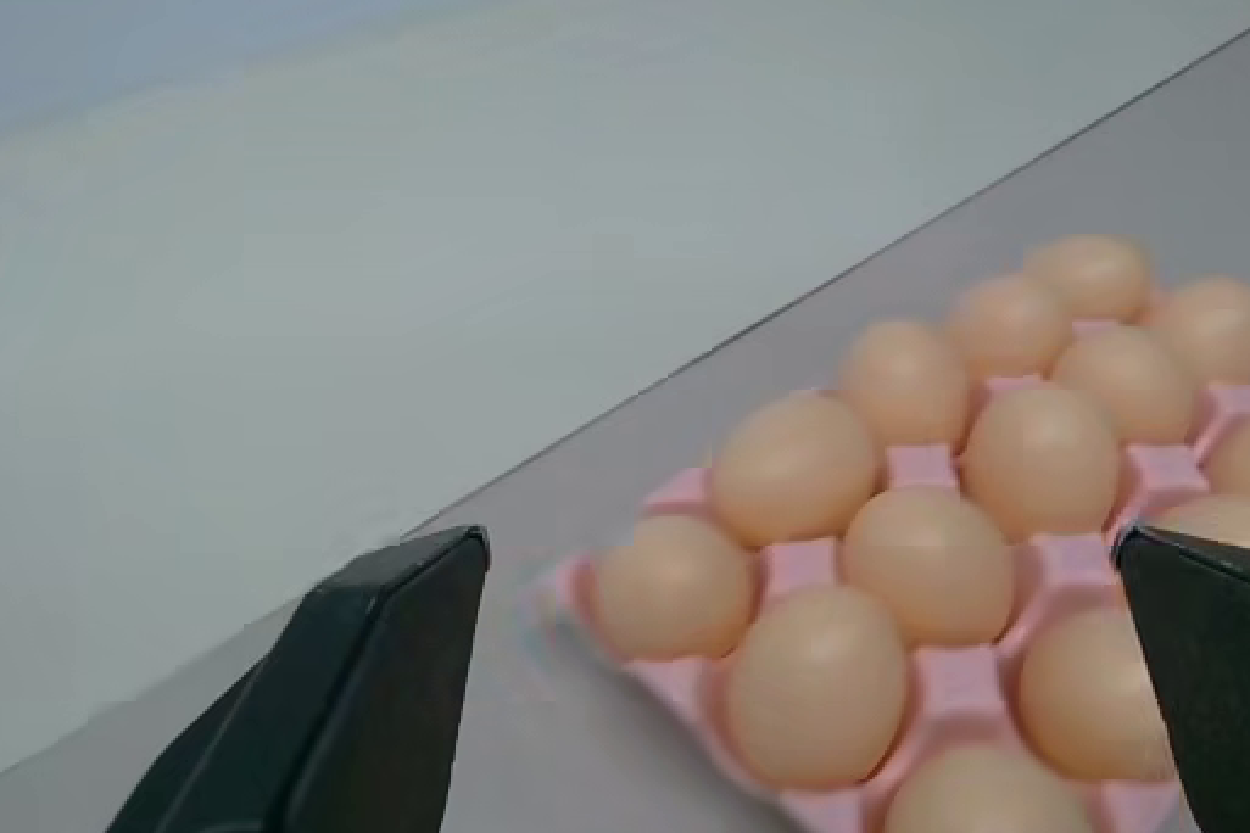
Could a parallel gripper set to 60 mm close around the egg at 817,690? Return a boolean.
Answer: True
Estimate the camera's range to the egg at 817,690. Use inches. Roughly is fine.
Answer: Roughly 7 in.
